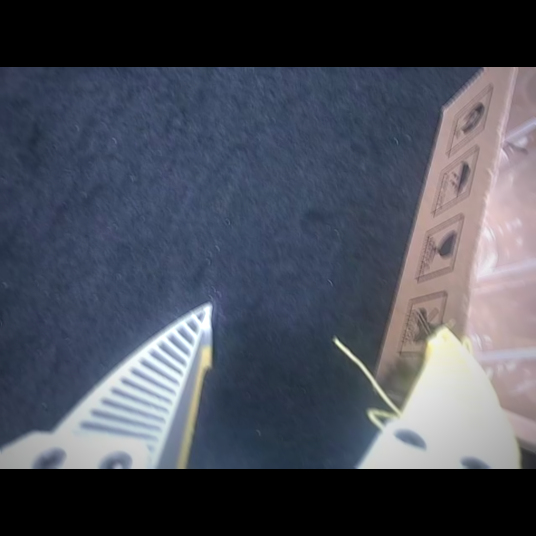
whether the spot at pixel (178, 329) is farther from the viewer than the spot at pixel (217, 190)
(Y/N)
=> N
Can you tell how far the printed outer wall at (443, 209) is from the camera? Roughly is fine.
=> 161mm
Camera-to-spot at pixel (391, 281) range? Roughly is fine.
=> 174mm
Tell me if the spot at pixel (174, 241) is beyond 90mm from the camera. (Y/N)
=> Y
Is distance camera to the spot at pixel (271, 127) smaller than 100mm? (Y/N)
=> N
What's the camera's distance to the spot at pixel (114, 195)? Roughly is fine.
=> 162mm
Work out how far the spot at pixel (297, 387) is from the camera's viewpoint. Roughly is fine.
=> 156mm
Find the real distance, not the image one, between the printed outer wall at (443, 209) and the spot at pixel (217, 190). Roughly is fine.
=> 98mm
